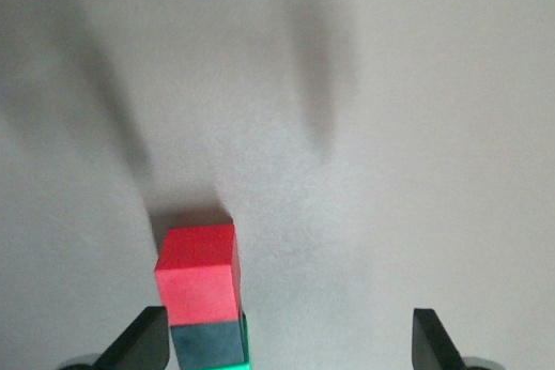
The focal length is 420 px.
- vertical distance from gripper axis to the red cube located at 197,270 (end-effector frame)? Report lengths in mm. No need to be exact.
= up 22
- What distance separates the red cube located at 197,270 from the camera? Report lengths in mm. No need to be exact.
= 176
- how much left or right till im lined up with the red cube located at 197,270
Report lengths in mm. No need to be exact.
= left 41
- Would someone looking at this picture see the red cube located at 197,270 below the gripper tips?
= no
